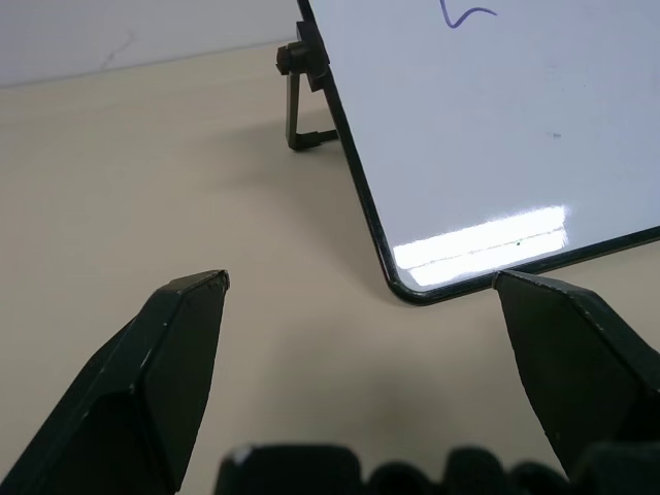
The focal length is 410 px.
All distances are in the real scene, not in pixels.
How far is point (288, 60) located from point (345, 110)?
0.122ft

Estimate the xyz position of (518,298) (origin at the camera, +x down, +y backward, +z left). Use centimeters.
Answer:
(1.2, -9.4, -4.4)

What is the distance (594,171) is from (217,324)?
6.93 inches

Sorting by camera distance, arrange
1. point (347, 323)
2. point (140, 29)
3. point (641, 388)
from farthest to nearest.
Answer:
point (140, 29)
point (347, 323)
point (641, 388)

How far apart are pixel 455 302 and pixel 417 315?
1.8cm

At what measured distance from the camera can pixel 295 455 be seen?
5.2 centimetres

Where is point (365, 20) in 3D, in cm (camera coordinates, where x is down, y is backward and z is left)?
(-11.1, -19.4, -1.7)

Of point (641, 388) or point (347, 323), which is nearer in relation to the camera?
point (641, 388)

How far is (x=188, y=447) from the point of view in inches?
2.87

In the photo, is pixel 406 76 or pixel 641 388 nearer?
pixel 641 388

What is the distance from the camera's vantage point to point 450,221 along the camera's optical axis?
0.174 metres

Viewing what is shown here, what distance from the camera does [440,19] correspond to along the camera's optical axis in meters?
0.196

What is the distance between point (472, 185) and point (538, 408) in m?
0.114

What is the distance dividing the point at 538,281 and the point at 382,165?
10.1 cm

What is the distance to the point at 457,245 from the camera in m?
0.171

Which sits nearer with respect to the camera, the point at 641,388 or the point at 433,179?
the point at 641,388

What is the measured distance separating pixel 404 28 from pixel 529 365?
0.168 meters

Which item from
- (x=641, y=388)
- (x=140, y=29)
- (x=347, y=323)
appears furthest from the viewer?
(x=140, y=29)

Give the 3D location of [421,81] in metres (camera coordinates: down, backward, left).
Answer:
(-0.077, -0.186, -0.042)

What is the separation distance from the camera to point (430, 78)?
0.612 ft

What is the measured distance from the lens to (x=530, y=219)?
0.175 m

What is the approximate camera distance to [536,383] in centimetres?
8.4

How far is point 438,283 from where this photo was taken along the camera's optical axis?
0.548 feet
